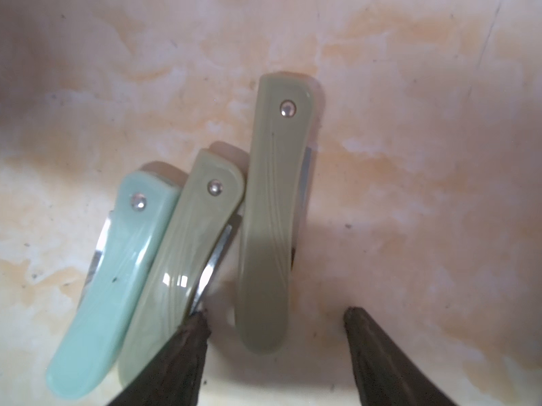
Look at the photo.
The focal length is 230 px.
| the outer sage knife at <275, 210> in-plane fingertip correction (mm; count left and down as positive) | [0, -46] |
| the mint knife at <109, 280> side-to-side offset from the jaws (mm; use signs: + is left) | 64 |
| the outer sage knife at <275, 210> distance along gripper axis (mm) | 13 |
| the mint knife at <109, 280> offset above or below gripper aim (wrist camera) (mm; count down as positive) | -22 |
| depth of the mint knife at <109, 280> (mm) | 89 |
